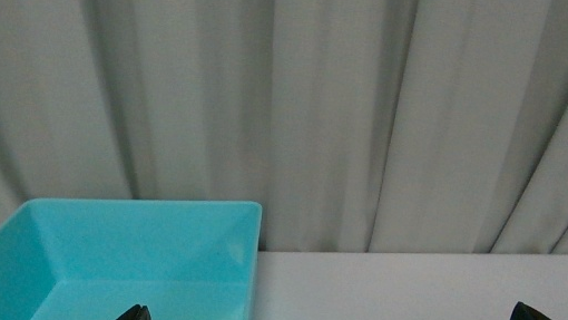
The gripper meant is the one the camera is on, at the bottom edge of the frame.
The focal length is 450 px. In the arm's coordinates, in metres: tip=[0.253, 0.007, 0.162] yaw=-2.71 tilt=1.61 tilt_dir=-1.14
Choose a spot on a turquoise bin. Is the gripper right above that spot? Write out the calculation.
Turquoise bin: at (96, 298)
Going straight down, the gripper lands: below the image
Gap right in the image ≈ -0.204 m
Gap up in the image ≈ 0.296 m
Image right, in the arm's axes = (cos(yaw), sin(yaw)) = (cos(-2.71), sin(-2.71)) = (-0.908, -0.418)
Image up, in the arm's axes = (-sin(yaw), cos(yaw)) = (0.418, -0.908)
Move = gap right × image right + gap up × image up = -0.204 × (-0.908, -0.418) + 0.296 × (0.418, -0.908) = (0.309, -0.183) m
New position = tip + move = (0.253, 0.007) + (0.309, -0.183) = (0.562, -0.176) m
Distance to move = √(0.309² + (-0.183)²) = 0.359 m
Lined up (within 0.02 m)? 0.359 ≥ 0.02, so no
